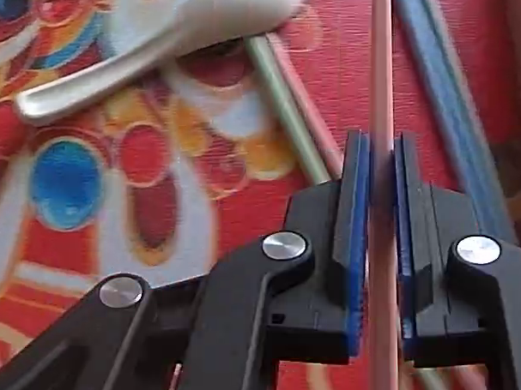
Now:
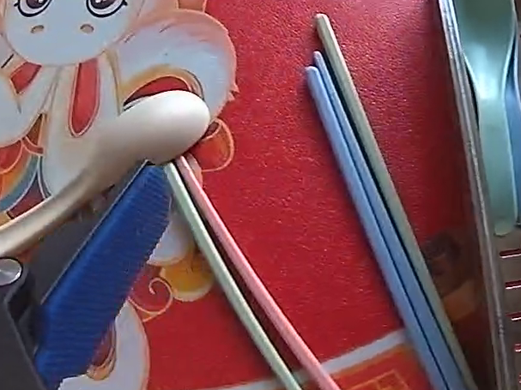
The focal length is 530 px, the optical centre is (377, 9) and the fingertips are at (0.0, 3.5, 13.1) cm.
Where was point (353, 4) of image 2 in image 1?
out of view
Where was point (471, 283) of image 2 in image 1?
out of view
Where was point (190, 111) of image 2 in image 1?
out of view
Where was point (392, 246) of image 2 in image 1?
[467, 145]
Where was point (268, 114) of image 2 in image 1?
[352, 7]
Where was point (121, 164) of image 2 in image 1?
[205, 32]
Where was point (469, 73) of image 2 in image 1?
out of view
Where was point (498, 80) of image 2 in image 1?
out of view
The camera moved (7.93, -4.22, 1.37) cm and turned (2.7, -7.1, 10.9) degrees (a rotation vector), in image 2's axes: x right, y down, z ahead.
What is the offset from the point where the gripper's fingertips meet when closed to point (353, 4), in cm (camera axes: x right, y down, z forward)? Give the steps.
Same point in image 1: out of view, so can't triangulate
Estimated depth ≈ 31.3 cm
Right of the camera = (x − centre x) × depth / focal length = (353 − 377) × 31.3 / 530 = -1.4 cm
Down from the camera = (y − centre y) × depth / focal length = (4 − 9) × 31.3 / 530 = -0.3 cm
From the fingertips = (right, down, depth) − fingertips = (-1.4, -0.3, 31.3) − (0.0, 3.5, 13.1) = (-1.4, -3.8, 18.2) cm
Is that point where the fingertips would close? no
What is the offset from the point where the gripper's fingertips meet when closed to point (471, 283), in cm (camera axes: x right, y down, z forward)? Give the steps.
Same point in image 1: out of view, so can't triangulate
Estimated depth ≈ 21.9 cm
Right of the camera ≈ 4.3 cm
Down from the camera ≈ 12.7 cm
From the fingertips = (right, down, depth) − fingertips = (4.3, 12.7, 21.9) − (0.0, 3.5, 13.1) = (4.3, 9.2, 8.8) cm
Is that point where the fingertips would close? no
